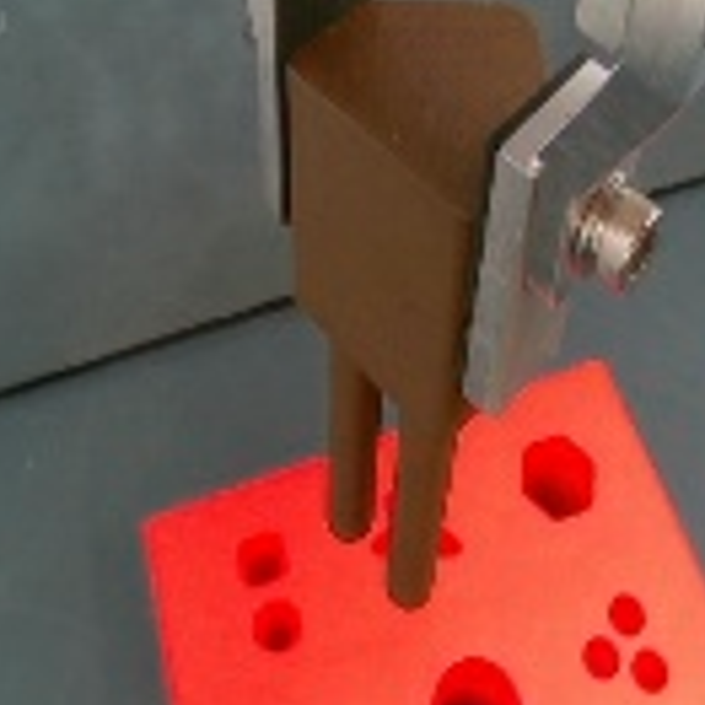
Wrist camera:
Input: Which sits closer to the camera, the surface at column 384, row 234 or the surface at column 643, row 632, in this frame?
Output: the surface at column 384, row 234
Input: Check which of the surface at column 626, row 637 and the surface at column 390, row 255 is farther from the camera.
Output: the surface at column 626, row 637
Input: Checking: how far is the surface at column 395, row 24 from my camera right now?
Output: 144 millimeters
